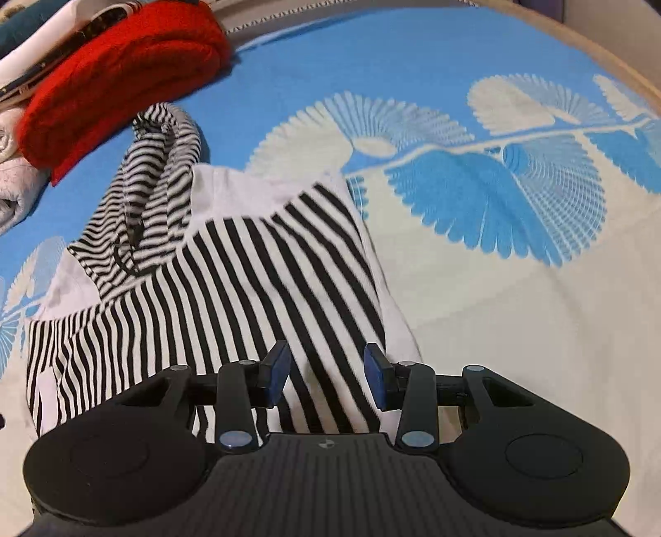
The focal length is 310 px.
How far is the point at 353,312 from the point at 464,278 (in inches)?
3.48

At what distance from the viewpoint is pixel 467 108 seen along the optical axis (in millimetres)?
324

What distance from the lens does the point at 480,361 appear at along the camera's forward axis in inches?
7.30

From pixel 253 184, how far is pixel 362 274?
0.531ft

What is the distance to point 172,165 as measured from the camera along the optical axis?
0.342 m

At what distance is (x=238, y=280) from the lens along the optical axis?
0.253m

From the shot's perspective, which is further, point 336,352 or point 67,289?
point 67,289

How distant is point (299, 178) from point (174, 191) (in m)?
0.145

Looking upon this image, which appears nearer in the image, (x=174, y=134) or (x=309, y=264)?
(x=309, y=264)

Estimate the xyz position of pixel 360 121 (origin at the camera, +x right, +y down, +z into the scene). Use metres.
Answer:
(0.039, -0.190, 0.344)

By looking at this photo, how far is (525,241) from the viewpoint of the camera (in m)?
0.220

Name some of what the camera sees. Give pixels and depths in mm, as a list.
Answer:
- folded red knit (120, 78): 430 mm
- small black-and-white striped garment (231, 281): 254 mm

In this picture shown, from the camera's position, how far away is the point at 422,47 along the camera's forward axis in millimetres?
440

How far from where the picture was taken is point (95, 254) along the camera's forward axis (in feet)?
1.064

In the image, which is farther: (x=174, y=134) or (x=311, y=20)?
(x=311, y=20)

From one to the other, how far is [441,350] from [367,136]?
0.246 meters

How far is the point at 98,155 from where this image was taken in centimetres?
52.2

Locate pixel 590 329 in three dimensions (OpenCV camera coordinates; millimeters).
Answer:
(201, 40, 171)
